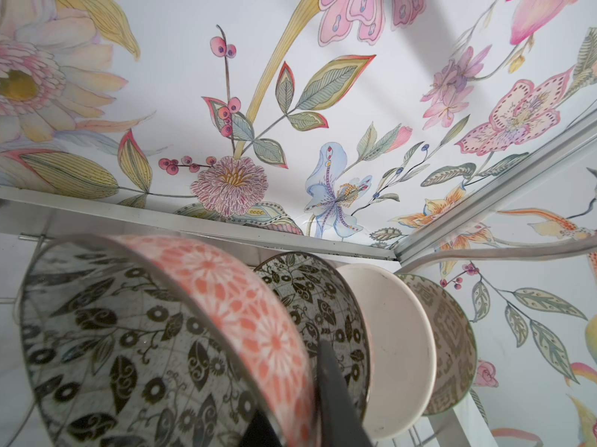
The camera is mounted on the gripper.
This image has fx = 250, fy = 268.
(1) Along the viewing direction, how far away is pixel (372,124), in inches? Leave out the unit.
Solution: 12.0
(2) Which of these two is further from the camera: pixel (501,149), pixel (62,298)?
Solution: pixel (501,149)
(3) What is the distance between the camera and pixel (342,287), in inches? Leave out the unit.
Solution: 6.2
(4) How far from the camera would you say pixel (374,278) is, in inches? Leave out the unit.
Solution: 8.7
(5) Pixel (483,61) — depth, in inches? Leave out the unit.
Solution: 10.8
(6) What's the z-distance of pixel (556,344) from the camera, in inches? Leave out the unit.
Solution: 16.6
